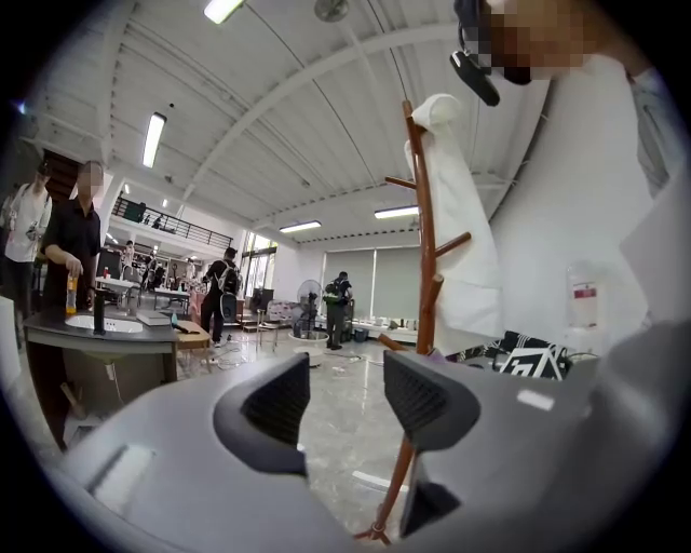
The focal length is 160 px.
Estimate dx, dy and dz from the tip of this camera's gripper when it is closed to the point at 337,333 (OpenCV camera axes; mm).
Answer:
(-218, 1106, 2964)

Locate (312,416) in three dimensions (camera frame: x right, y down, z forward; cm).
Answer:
(-29.8, 119.3, 108.9)

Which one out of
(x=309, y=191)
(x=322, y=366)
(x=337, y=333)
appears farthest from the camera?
(x=337, y=333)

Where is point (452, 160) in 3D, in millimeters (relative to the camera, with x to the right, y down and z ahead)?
(259, -282, 312)

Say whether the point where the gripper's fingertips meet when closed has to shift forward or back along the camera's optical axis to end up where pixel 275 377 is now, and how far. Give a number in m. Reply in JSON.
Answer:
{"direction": "back", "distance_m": 0.036}

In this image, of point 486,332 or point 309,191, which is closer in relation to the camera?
point 486,332

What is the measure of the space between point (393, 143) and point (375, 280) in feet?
10.429

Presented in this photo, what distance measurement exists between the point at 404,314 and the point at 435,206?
391.9 cm

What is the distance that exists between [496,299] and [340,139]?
2140 mm

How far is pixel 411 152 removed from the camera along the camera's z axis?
1.192 ft

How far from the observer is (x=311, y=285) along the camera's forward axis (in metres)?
4.262

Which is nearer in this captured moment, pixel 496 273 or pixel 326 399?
pixel 496 273

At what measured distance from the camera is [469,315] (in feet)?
0.885

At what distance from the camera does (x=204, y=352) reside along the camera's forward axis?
1340 millimetres

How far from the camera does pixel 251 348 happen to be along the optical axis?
8.241 feet

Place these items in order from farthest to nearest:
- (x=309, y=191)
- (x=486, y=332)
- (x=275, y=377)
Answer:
1. (x=309, y=191)
2. (x=486, y=332)
3. (x=275, y=377)

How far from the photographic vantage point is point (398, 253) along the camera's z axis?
4093 mm

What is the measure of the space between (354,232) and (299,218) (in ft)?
4.866

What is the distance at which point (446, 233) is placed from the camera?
1.039 feet

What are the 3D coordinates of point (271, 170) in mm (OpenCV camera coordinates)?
(-1152, -1570, 2069)

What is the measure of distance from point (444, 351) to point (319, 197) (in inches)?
120.12

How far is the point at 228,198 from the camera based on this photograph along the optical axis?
2696 millimetres

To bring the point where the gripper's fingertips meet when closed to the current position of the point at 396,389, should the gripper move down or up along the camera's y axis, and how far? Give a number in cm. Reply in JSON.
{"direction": "down", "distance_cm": 2.7}

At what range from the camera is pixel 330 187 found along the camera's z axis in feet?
8.249

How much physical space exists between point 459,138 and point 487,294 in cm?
215.4

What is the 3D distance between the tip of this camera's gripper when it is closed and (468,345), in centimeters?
31.2

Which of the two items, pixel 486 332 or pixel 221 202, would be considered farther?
pixel 221 202
